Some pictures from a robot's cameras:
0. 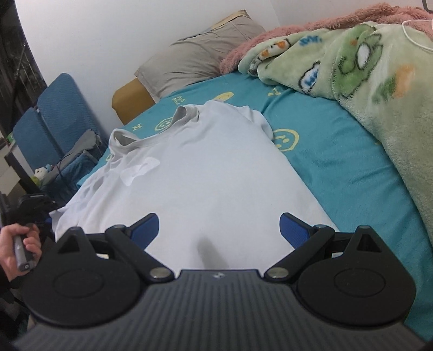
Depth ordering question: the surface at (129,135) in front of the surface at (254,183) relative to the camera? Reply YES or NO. NO
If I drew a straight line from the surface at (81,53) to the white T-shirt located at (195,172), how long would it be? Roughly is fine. Looks like 1221 millimetres.
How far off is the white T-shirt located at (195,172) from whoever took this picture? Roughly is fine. Roughly 296 millimetres.
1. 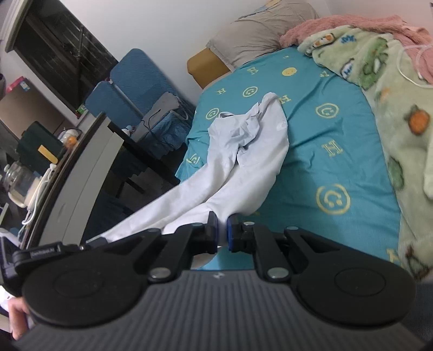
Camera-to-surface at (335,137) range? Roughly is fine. Around 472 millimetres.
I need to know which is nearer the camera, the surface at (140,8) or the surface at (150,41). The surface at (140,8) is nearer the lens.
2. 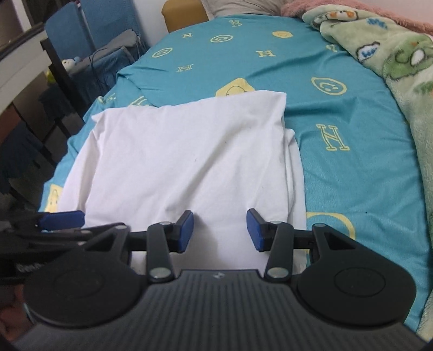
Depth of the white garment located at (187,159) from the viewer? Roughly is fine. 180 millimetres or so.
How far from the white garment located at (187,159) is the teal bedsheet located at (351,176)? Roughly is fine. About 188 millimetres, straight-line.
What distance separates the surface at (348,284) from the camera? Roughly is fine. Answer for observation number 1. The surface at (348,284) sits about 45 millimetres away.
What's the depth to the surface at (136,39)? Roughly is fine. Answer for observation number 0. Its depth is about 898 millimetres.
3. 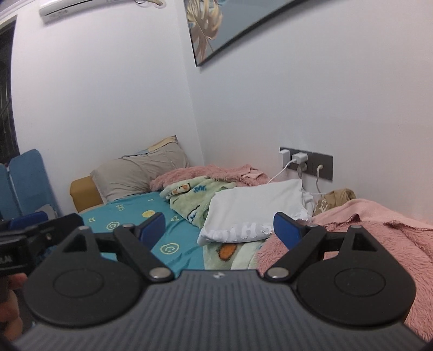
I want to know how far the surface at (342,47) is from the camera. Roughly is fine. 414 millimetres, roughly.
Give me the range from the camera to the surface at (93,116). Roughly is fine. Estimated at 1236 millimetres.
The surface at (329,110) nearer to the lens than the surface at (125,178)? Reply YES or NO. YES
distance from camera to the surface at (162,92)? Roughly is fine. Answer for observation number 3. 1426 millimetres or so.
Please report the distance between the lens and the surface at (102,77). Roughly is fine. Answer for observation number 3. Depth: 1200 millimetres.
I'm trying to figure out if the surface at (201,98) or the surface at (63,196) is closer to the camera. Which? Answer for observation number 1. The surface at (63,196) is closer.
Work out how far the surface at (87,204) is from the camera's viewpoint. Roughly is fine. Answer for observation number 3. Somewhere near 1169 millimetres.
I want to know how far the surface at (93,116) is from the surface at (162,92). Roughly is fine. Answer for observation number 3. Around 553 millimetres.
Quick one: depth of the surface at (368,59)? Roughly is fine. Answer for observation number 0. About 220 millimetres from the camera.
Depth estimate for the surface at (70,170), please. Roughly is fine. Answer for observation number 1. Estimated at 624 millimetres.
